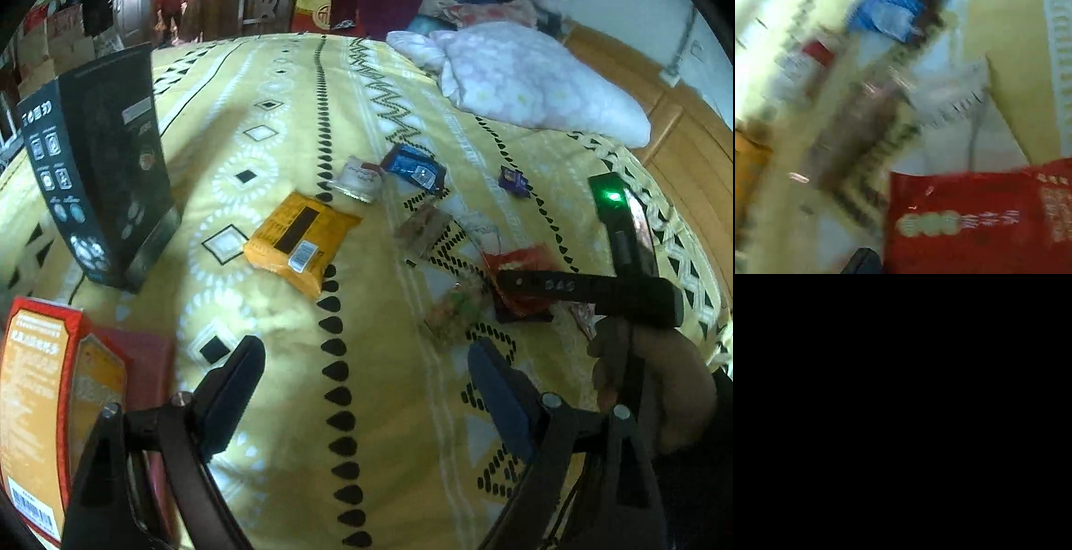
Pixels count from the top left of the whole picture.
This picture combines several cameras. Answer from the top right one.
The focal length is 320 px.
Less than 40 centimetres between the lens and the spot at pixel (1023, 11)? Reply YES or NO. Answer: YES
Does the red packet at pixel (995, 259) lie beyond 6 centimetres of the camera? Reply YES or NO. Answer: YES
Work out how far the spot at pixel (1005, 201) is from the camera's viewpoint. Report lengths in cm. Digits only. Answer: 10.9
